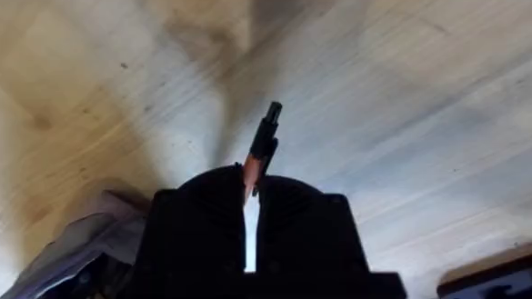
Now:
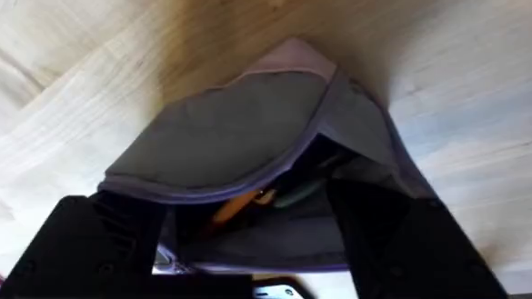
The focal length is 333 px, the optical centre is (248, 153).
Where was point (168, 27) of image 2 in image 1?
[15, 192]
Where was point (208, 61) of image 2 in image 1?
[51, 210]
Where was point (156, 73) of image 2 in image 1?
[15, 221]
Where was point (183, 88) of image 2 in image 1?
[38, 229]
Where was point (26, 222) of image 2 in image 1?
out of view
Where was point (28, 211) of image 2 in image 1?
out of view
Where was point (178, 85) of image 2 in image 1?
[34, 228]
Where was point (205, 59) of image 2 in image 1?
[48, 209]
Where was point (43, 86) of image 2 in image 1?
out of view
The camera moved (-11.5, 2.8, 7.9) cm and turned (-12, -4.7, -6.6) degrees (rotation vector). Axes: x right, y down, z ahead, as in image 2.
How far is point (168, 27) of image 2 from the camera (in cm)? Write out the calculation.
Same point in image 1: (15, 192)
Lens distortion: small
With the camera's turn undone = (15, 192) rotated by (12, 4.7, 6.6) degrees = (54, 98)
Disparity in x = 54 - 168 = -114 px
Pixels from centre = 54 - 248 = -194 px
Depth = (focal length × move right - pixels from centre × move ahead) / disparity = (333 × (-11.5) - (-194) × 7.9) / (-114) = (-3829.5 - (-1532.6)) / (-114) = -2296.9 / (-114) = 20.1 cm
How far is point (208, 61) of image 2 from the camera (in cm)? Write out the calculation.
Same point in image 1: (51, 210)
Lens distortion: small
With the camera's turn undone = (51, 210) rotated by (12, 4.7, 6.6) degrees = (86, 119)
Disparity in x = 86 - 208 = -122 px
Pixels from centre = 86 - 248 = -162 px
Depth = (focal length × move right - pixels from centre × move ahead) / disparity = (333 × (-11.5) - (-162) × 7.9) / (-122) = (-3829.5 - (-1279.8)) / (-122) = -2549.7 / (-122) = 20.9 cm
